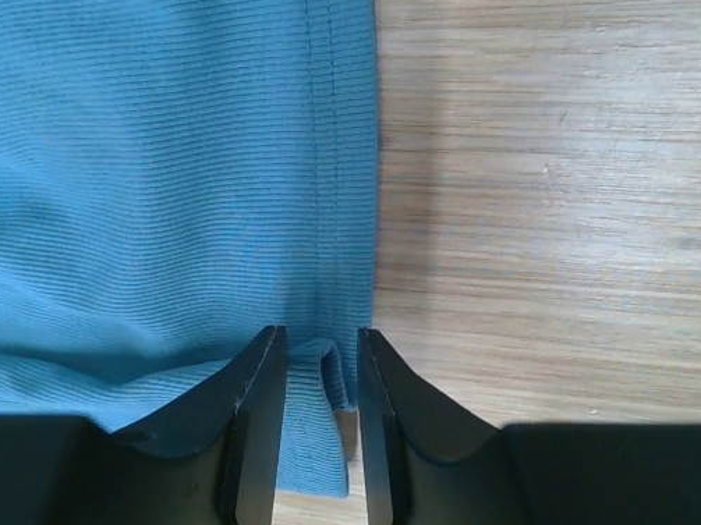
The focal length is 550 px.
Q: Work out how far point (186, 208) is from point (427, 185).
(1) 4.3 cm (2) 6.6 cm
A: (2) 6.6 cm
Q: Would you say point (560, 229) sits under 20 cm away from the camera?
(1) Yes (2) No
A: (1) Yes
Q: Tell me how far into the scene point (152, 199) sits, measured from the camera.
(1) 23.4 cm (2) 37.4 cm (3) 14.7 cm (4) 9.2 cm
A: (3) 14.7 cm
